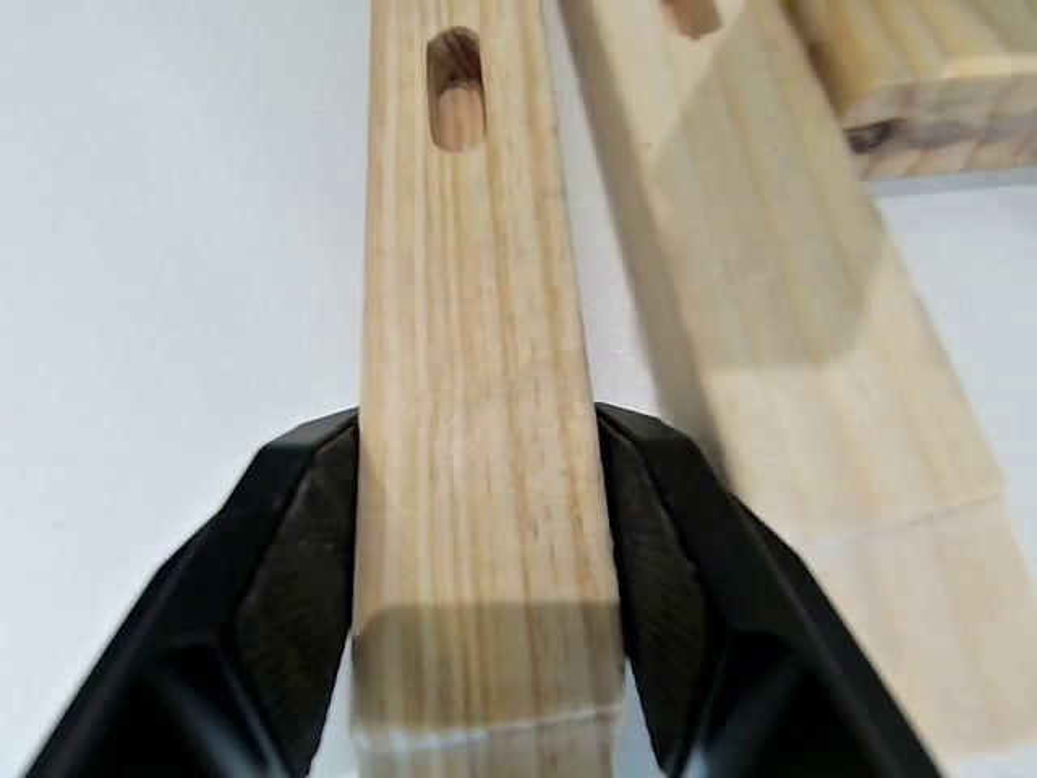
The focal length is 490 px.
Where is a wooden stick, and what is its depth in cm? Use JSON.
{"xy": [488, 647], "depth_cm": 7.0}
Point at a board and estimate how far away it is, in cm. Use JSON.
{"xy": [969, 114], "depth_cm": 11.2}
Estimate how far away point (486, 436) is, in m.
0.081
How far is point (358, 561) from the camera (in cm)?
7.7
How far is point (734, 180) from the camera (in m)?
0.107
